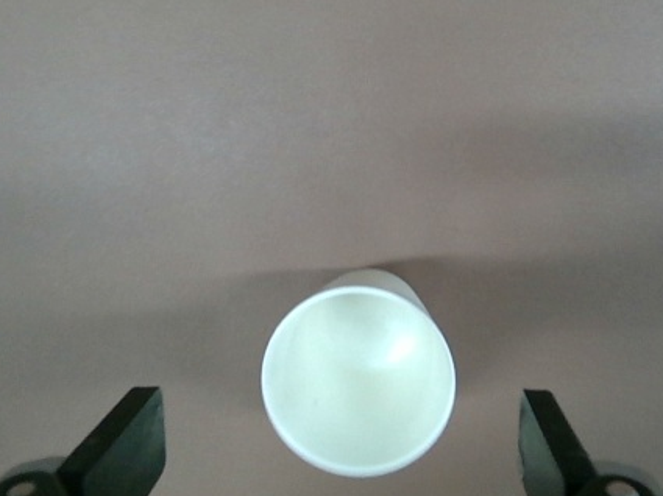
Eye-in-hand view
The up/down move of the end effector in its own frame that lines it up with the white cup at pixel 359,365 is 4.2 cm down.
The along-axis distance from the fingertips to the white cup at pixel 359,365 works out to 15.3 cm.
